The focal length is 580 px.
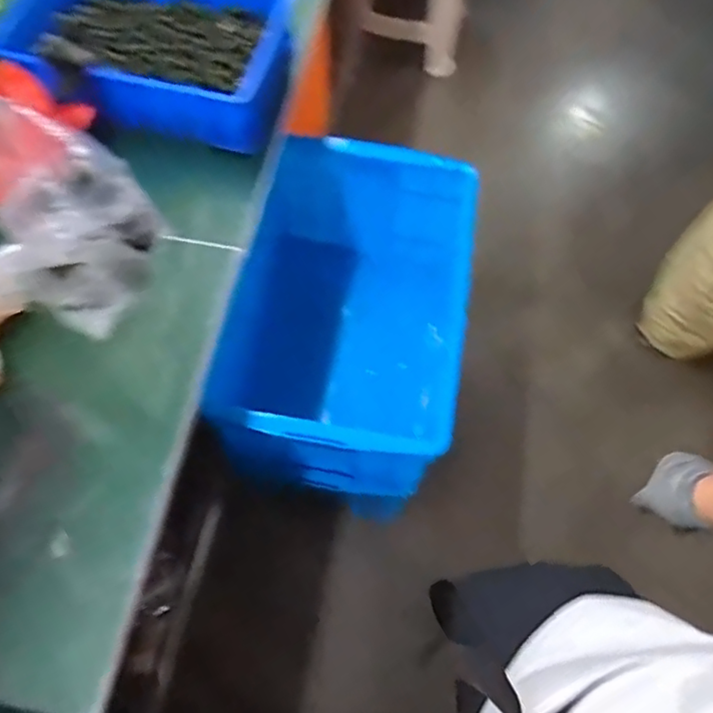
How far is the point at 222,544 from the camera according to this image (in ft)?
4.030

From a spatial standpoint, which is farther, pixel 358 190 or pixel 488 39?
pixel 488 39

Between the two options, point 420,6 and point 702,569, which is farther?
point 420,6

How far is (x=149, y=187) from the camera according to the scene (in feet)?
3.168

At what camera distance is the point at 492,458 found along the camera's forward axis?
146.6 cm

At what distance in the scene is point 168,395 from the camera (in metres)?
1.092

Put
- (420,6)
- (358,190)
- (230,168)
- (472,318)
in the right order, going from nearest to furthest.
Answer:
(230,168)
(358,190)
(472,318)
(420,6)

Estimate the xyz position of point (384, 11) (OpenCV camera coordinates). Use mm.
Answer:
(83, -1041, 1759)

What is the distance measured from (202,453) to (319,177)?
24.62 inches

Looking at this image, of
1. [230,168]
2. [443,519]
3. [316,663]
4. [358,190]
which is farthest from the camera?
[443,519]

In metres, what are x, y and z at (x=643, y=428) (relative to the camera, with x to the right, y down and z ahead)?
(0.723, 0.180, 1.469)

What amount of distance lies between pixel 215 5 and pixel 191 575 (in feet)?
3.299

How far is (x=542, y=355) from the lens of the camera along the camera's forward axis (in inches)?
60.91

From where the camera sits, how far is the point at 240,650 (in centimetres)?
116.9

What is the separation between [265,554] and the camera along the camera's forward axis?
127.4 cm

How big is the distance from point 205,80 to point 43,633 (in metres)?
0.749

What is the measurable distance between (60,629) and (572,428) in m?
1.211

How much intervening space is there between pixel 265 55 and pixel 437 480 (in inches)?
38.93

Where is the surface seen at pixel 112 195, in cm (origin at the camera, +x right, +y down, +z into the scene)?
(-27.9, -18.4, 66.7)

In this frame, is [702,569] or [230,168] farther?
[702,569]

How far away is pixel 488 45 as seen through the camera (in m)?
2.108

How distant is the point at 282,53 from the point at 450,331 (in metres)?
0.482

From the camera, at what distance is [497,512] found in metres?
1.404
